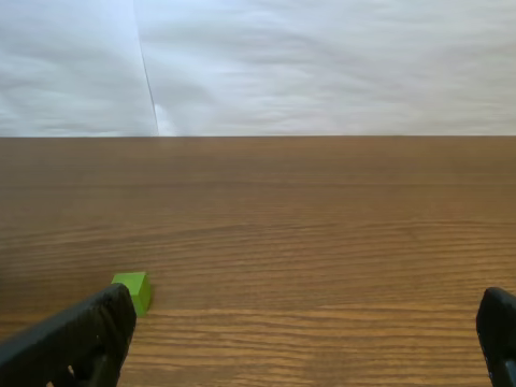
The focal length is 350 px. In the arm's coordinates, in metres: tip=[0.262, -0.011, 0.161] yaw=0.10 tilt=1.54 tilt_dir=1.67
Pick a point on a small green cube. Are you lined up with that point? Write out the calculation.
Small green cube: at (134, 280)
Spot straight below the gripper: below the picture
Gap right in the picture: about -0.147 m
Gap up in the picture: about 0.152 m
Picture right, in the arm's axes = (cos(yaw), sin(yaw)) = (cos(0.10), sin(0.10)) = (0.995, 0.100)
Picture up, in the arm's axes = (-sin(yaw), cos(yaw)) = (-0.100, 0.995)
Move = gap right * picture right + gap up * picture up = -0.147 * (0.995, 0.100) + 0.152 * (-0.100, 0.995) = (-0.161, 0.137) m
Goal = tip + move = (0.262, -0.011) + (-0.161, 0.137) = (0.101, 0.126) m
Length of the move = sqrt((-0.161)^2 + 0.137^2) = 0.211 m
Lined up (within 0.02 m)? 0.211 >= 0.02, so no
